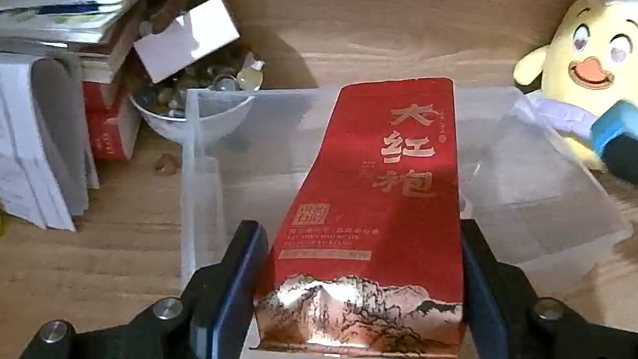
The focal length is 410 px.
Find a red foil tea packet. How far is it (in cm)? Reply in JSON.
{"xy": [365, 265], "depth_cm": 10.0}
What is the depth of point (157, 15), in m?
0.232
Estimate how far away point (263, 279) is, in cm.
10.0
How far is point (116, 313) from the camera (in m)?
0.194
